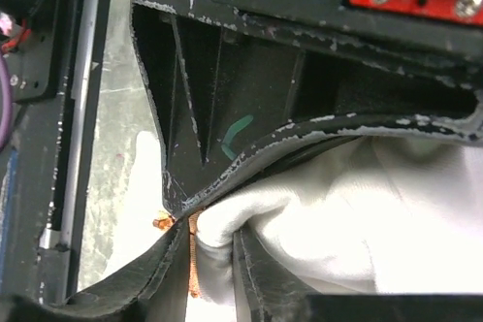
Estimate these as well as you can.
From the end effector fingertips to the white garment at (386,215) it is 0.074 metres.
